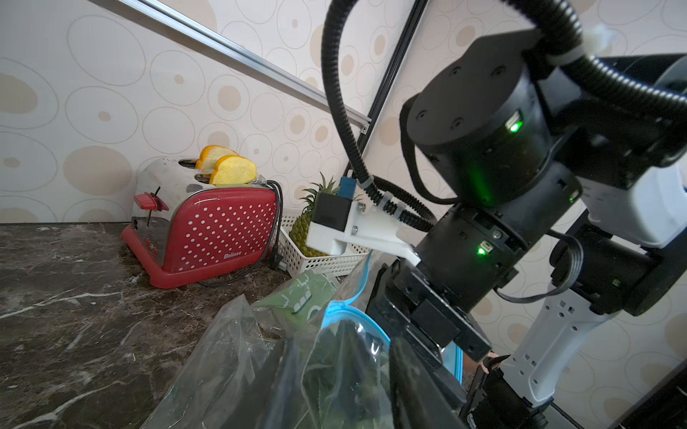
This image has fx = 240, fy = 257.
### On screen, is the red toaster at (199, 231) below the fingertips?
no

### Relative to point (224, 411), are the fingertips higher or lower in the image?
higher

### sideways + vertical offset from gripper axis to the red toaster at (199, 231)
left: 25.6 centimeters / down: 13.5 centimeters

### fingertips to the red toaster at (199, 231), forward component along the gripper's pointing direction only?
31.3 centimeters

